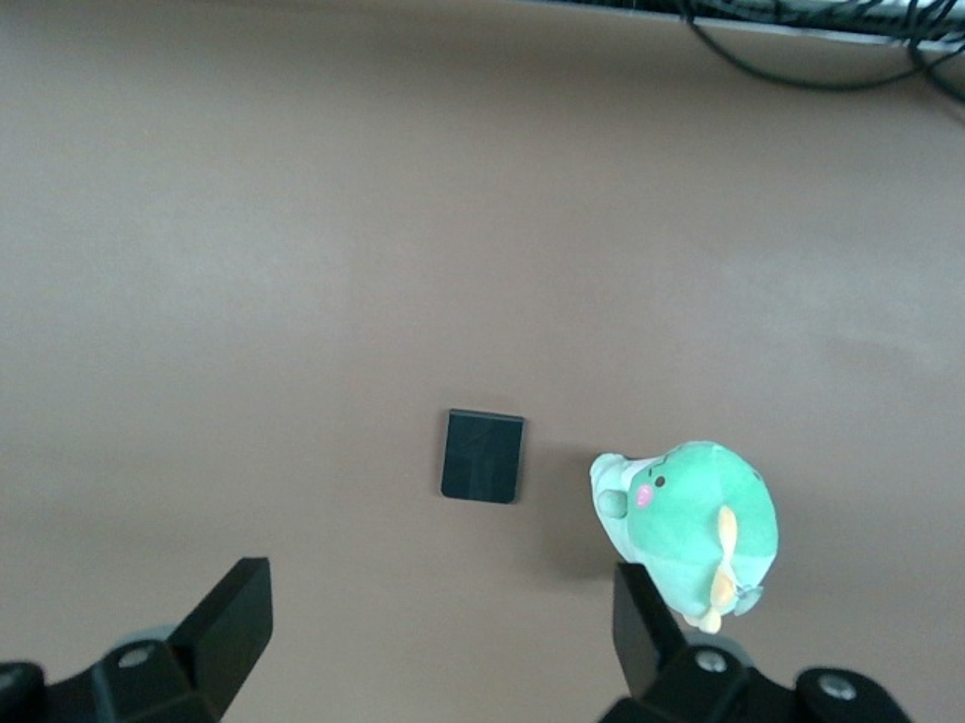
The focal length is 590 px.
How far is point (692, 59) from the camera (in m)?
0.559
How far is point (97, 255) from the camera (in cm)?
56.8
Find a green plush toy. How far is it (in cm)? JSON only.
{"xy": [691, 527], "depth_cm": 39.2}
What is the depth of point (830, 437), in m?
0.565
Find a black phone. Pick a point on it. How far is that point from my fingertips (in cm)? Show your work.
Where the fingertips would meet: pixel (447, 576), depth ~ 16.4 cm
Black phone: pixel (483, 455), depth ~ 56.3 cm
Forward = object depth - fingertip depth = 56.3 - 16.4 = 39.9 cm
Right of the fingertips ~ 0.8 cm
Down from the fingertips ~ 2.9 cm
Total distance = sqrt(forward**2 + right**2 + down**2) = sqrt(39.9**2 + 0.8**2 + 2.9**2) = 40.0 cm
